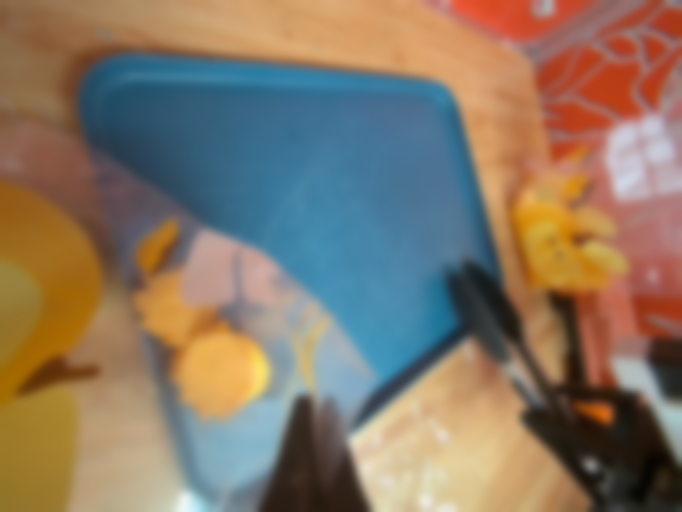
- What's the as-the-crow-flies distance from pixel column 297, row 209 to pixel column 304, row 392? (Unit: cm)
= 12.2
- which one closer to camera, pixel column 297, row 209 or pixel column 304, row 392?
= pixel column 304, row 392
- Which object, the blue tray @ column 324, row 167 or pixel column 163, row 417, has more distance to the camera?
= blue tray @ column 324, row 167
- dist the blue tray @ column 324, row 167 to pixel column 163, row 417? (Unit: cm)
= 19.9
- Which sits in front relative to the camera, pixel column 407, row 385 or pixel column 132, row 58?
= pixel column 132, row 58
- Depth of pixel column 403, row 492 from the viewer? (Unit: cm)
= 26.3
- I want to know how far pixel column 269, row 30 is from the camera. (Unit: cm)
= 23.0
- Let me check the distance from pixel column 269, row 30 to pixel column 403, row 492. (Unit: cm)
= 39.0
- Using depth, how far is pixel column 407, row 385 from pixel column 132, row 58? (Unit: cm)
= 30.4
